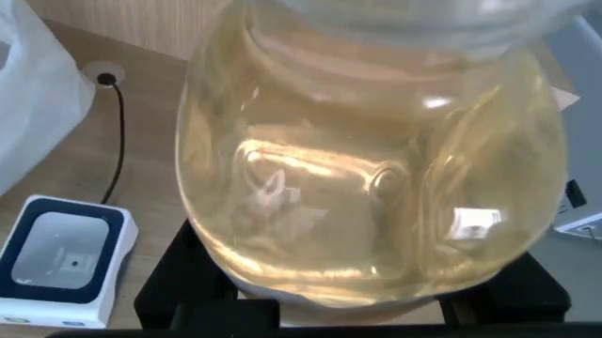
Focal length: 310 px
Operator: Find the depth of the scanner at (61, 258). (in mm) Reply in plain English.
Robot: The scanner at (61, 258) has a depth from the camera of 287 mm.
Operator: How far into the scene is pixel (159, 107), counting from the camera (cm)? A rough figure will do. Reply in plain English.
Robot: The estimated depth of pixel (159, 107) from the camera is 48 cm.
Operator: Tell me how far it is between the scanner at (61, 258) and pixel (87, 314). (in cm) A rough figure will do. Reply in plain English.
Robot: Pixel (87, 314) lies at a distance from the scanner at (61, 258) of about 6 cm.
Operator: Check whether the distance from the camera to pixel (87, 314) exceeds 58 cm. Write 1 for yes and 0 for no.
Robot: 0
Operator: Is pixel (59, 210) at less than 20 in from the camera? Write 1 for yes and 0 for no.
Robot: 1
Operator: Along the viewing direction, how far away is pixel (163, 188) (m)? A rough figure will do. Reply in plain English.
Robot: From the lens, pixel (163, 188) is about 0.42 m away.
